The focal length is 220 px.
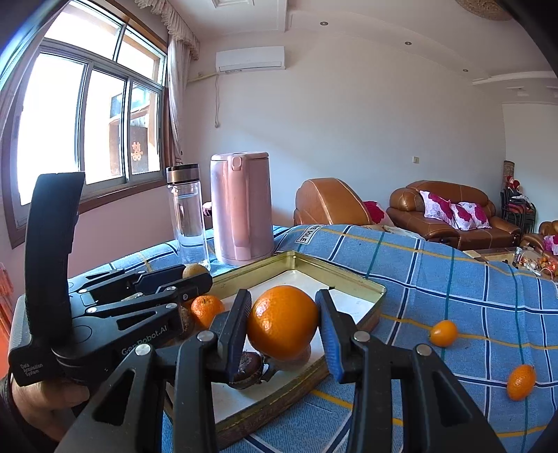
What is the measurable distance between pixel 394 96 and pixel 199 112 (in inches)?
96.64

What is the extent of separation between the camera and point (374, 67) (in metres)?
1.871

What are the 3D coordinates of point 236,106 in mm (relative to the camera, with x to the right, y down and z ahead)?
(-520, -1542, 2094)

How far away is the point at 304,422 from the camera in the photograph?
5.50 inches

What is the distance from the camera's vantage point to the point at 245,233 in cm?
36.3

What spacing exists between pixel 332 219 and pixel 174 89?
2.009 metres

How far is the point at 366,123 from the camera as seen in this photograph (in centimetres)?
216.9

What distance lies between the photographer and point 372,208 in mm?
1879

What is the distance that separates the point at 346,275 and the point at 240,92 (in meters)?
2.532

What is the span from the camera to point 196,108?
6.786ft

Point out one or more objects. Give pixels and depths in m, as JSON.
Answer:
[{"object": "large orange", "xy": [283, 322], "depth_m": 0.091}, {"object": "cloth", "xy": [453, 279], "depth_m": 0.275}]

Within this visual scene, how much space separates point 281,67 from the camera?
1.878m

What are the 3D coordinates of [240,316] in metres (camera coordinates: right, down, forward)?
(-0.018, 0.034, 0.089)

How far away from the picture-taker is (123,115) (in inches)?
44.63

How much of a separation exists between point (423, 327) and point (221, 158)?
1.429 feet

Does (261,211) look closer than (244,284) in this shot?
No

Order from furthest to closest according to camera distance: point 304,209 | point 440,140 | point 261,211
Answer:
point 440,140 → point 304,209 → point 261,211

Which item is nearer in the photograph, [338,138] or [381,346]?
[381,346]
